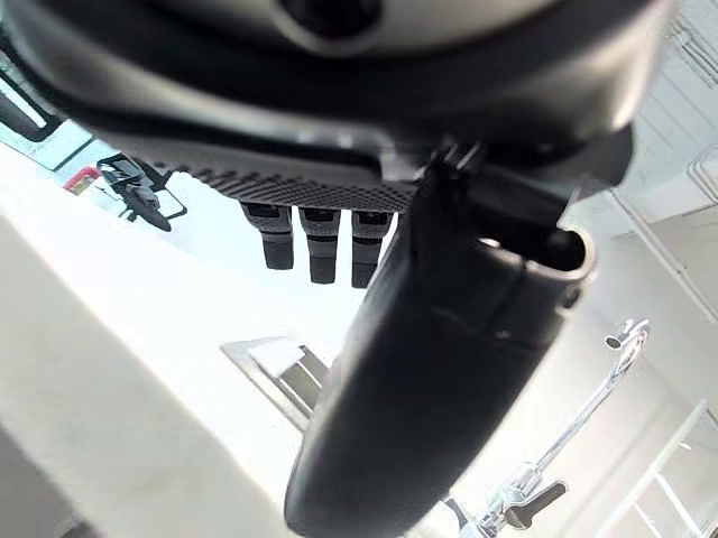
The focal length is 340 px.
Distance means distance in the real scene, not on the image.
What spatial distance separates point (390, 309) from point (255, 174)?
39 millimetres

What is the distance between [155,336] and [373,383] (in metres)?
0.175

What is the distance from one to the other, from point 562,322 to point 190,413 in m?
0.169

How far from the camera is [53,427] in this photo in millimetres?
153

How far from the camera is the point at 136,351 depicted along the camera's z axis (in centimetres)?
16.6

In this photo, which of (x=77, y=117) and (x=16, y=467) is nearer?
(x=77, y=117)

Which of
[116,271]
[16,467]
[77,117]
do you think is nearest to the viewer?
[77,117]

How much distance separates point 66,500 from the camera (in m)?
0.149

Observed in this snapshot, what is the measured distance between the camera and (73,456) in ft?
0.500

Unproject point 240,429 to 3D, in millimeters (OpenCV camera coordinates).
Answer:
(-72, 78, 181)

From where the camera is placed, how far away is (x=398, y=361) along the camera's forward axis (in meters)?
0.063

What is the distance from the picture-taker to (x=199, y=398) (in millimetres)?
175

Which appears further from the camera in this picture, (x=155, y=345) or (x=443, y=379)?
(x=155, y=345)

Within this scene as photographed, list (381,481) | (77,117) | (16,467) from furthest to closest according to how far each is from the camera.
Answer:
(16,467) → (381,481) → (77,117)

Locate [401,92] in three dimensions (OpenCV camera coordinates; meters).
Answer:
(0.004, -0.028, 0.049)

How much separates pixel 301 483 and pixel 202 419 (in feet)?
0.331

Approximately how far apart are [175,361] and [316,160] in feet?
0.565

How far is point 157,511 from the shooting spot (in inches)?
6.04

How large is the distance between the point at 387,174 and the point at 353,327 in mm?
33

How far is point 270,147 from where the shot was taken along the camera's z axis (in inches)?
2.36

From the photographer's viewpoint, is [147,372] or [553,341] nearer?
[553,341]

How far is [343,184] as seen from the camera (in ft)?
0.228

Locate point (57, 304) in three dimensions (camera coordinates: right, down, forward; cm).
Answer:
(-15.2, 1.0, 16.2)
